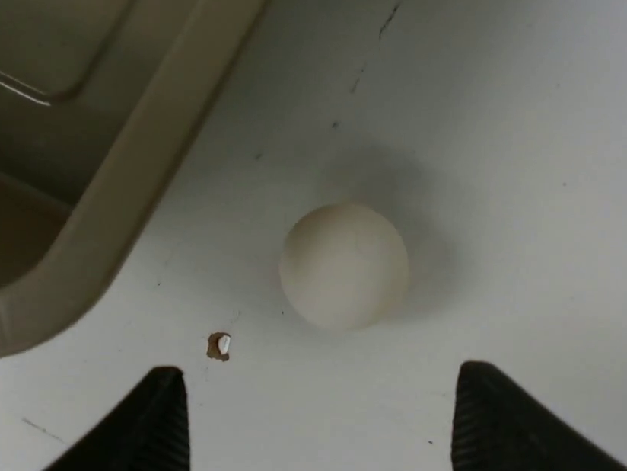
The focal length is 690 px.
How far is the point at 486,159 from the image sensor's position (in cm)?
24.6

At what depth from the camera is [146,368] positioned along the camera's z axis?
0.760ft

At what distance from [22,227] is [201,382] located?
0.252 feet

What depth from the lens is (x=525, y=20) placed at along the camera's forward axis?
0.254 metres

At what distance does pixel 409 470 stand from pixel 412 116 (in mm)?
121

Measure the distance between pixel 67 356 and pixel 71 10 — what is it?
0.123 meters

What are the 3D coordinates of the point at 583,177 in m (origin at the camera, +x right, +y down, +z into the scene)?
(0.094, -0.020, 0.247)

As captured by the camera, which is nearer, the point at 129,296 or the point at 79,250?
the point at 79,250

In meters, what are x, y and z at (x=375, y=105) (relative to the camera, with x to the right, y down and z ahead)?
(0.022, -0.046, 0.247)

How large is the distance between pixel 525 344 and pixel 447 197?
2.22 inches

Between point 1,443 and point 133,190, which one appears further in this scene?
point 1,443

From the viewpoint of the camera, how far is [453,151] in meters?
0.246

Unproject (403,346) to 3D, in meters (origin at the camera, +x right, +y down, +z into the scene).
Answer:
(0.031, 0.038, 0.237)

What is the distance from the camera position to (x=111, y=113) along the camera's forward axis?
0.796ft

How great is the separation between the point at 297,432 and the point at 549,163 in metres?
0.128

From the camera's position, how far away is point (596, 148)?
0.249 metres

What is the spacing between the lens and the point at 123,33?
0.245 m

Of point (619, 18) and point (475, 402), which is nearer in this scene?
point (475, 402)

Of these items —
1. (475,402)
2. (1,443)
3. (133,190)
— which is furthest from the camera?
(1,443)

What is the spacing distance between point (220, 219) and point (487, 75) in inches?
4.26

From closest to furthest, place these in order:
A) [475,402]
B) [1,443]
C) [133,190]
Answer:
[475,402] → [133,190] → [1,443]

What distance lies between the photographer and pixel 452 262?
24.1 cm

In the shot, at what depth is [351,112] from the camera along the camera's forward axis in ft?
0.808
